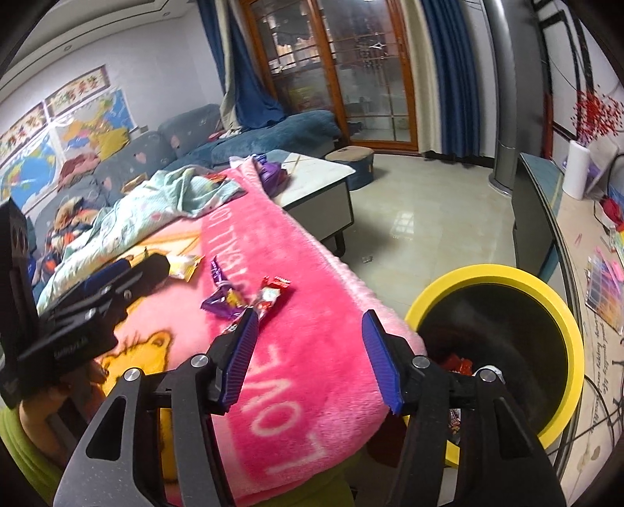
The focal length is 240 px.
What's the as-the-crow-flies distance from point 339,66 to point 252,180? Measure in cm.
Answer: Around 206.1 cm.
What's the as-the-crow-flies distance from point 184,256 to point 462,83? Measure in cm.
Answer: Around 197.4 cm.
What's the as-the-crow-flies distance from point 209,340 to point 153,115? Measure in cm.
Answer: Around 332.4 cm.
Which would the camera see as farther away: point 462,83 or point 184,256?
Answer: Point 462,83.
What depth does the camera see point 241,75 at? Measure in cm.
Answer: Around 201.9 cm.
